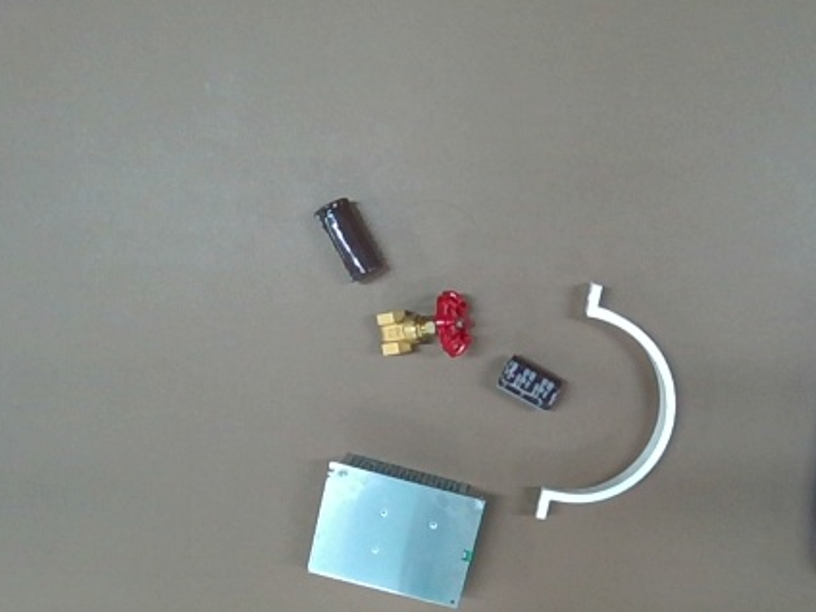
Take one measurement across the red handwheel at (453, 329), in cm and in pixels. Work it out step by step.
Actual size ≈ 5.1 cm
Edge pixels: (453, 291), (453, 357)
Size in pixels = 357 - 291 = 66 px
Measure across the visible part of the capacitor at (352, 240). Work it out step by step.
Actual size ≈ 6.3 cm
Edge pixels: (331, 203), (372, 275)
Size in pixels = sqrt((372 - 331)^2 + (275 - 203)^2) = 83 px
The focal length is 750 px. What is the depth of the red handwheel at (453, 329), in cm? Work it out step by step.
Distance = focal length * actual size / size in pixels = 750 * 5.1 / 66 = 58.0 cm
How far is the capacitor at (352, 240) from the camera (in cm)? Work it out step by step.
Distance = focal length * actual size / size in pixels = 750 * 6.3 / 83 = 56.9 cm
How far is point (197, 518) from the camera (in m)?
0.652
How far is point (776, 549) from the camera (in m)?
0.645
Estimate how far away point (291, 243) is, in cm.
60.9
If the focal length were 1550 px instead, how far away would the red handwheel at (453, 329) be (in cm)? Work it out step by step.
Distance = focal length * actual size / size in pixels = 1550 * 5.1 / 66 = 119.8 cm
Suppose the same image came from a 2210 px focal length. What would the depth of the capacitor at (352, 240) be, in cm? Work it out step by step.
Distance = focal length * actual size / size in pixels = 2210 * 6.3 / 83 = 167.7 cm
